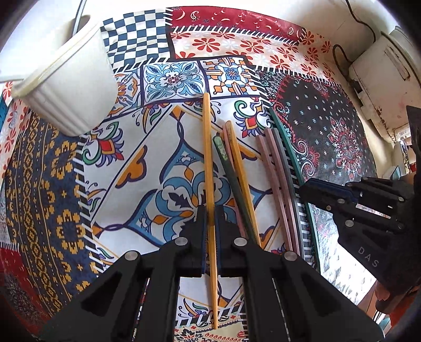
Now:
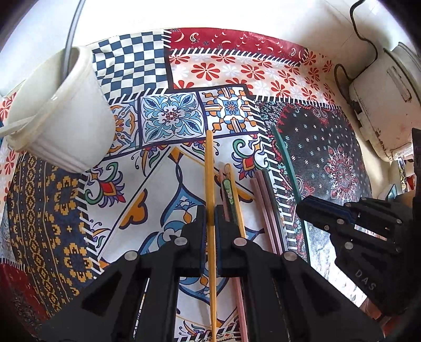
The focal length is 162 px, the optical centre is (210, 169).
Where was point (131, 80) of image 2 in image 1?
[134, 52]
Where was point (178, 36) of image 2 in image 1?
[179, 14]
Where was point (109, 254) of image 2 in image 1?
[103, 218]
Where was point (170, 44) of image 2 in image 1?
[171, 22]
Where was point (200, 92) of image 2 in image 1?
[201, 61]
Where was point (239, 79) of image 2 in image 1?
[239, 51]
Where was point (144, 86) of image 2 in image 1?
[146, 56]
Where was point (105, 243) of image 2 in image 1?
[100, 206]
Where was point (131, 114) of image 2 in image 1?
[134, 80]
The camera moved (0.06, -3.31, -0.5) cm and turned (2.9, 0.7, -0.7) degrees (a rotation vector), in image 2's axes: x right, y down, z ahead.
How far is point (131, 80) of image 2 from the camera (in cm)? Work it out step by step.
In image 1: (134, 52)
Lens distortion: too large to triangulate
Estimated depth ≈ 16.5 cm
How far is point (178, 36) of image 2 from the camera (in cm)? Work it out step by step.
In image 1: (179, 14)
Lens distortion: too large to triangulate
Estimated depth ≈ 16.5 cm
